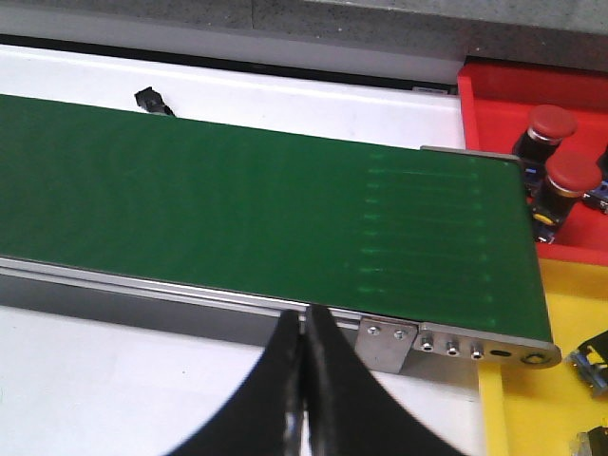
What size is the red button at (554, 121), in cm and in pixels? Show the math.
Physical size ~ 3.6 cm
Edges: (529, 121), (576, 121)
Size in pixels = 576 - 529 = 47 px
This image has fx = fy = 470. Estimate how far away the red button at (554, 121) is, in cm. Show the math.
Distance = focal length * physical size / size in pixels = 470 * 3.6 / 47 = 36.0 cm
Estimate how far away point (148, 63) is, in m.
0.55
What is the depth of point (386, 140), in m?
0.47
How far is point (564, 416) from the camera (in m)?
0.30
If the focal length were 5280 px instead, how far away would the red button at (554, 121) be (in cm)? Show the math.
Distance = focal length * physical size / size in pixels = 5280 * 3.6 / 47 = 404.4 cm
